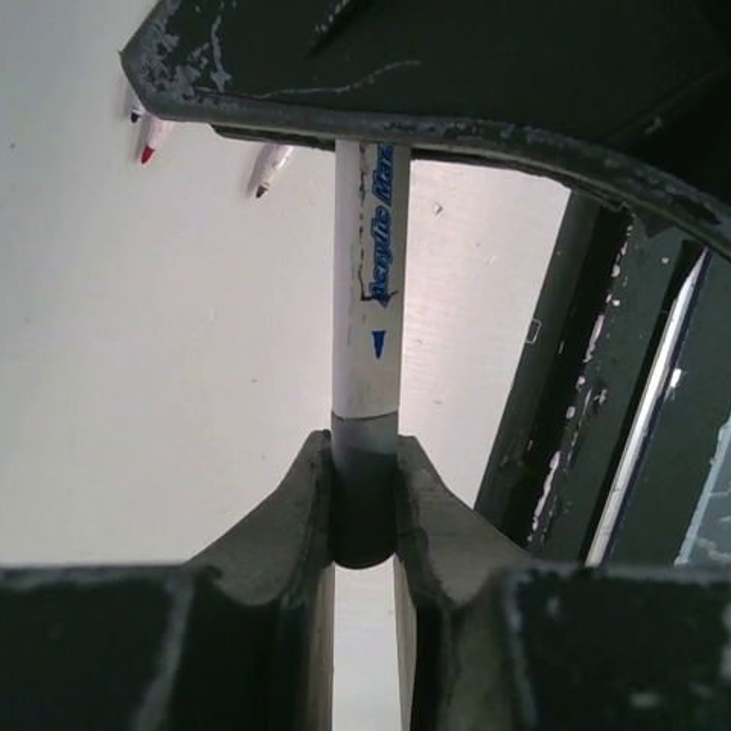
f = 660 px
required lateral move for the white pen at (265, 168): left
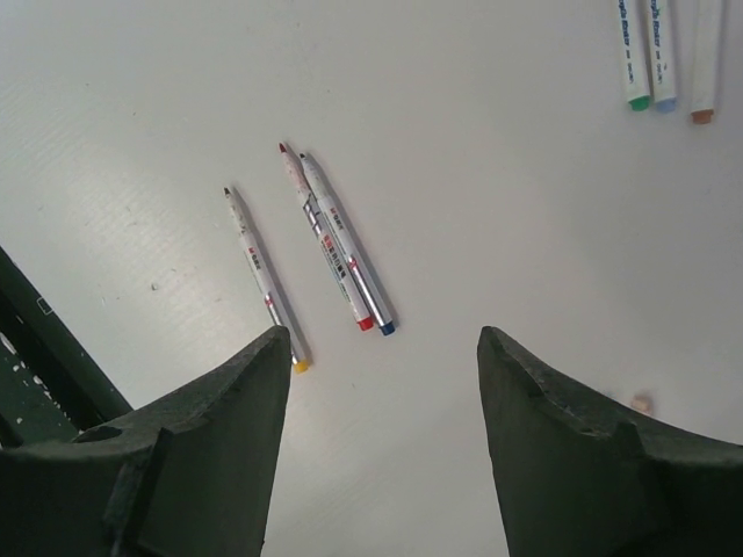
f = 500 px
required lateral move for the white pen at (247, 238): left
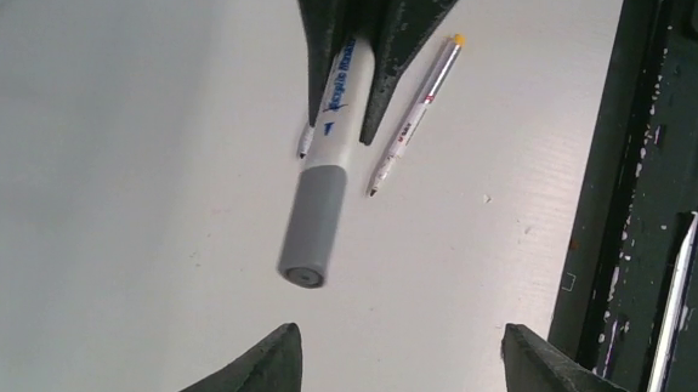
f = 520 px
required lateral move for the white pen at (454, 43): right
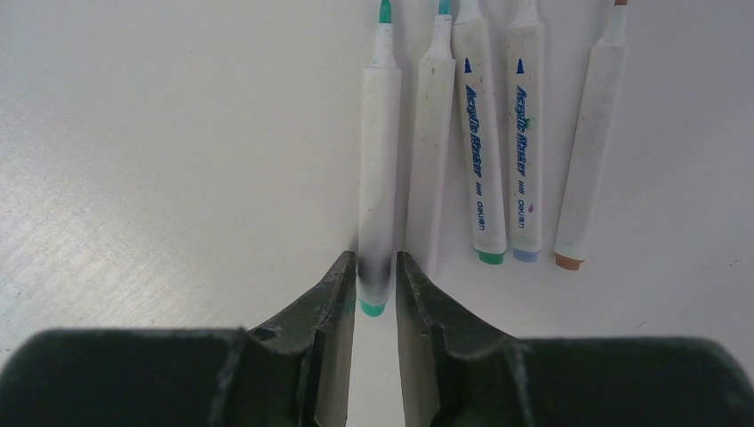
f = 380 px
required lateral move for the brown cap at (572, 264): right
